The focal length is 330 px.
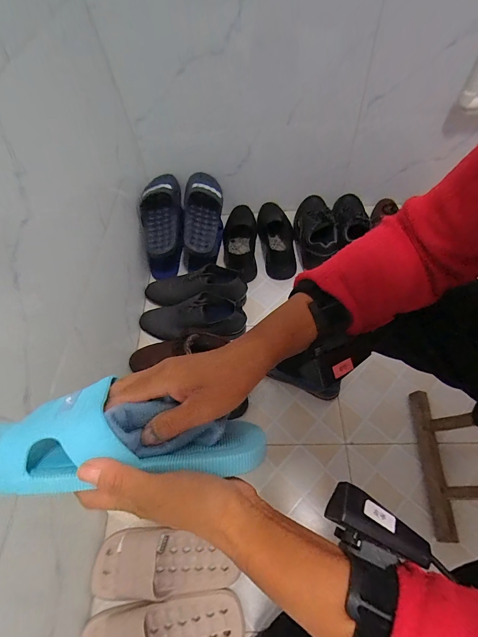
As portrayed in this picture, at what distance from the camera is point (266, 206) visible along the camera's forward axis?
42.37 inches

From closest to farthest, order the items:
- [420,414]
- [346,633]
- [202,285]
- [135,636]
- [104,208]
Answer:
[346,633]
[135,636]
[420,414]
[202,285]
[104,208]

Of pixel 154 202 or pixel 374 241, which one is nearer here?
pixel 374 241

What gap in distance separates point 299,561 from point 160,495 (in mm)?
98

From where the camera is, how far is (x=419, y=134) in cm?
91.6

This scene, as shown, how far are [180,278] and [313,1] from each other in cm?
77.6

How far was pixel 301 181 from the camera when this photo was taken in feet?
3.372

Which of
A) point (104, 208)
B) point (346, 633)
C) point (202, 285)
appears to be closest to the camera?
point (346, 633)

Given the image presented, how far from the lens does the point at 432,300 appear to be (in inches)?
13.31

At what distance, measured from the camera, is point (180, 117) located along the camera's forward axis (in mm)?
874

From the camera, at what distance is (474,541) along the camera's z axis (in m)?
0.579

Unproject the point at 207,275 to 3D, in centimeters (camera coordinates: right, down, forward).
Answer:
(-8.4, -11.5, 86.3)

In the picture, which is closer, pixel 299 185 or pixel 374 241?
pixel 374 241

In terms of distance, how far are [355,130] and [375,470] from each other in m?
0.871

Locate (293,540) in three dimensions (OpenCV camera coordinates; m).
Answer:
(0.036, 0.147, 0.215)

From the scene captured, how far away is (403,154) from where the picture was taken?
95.6 cm

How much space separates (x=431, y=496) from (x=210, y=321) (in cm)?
59.2

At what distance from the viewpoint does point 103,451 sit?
228mm

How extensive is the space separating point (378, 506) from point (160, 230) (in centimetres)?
83.1

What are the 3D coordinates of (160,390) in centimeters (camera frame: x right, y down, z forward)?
(-6.0, 5.6, 25.2)

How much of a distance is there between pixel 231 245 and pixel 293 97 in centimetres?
42.8

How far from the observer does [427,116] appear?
882 millimetres

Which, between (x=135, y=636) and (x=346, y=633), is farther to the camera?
(x=135, y=636)
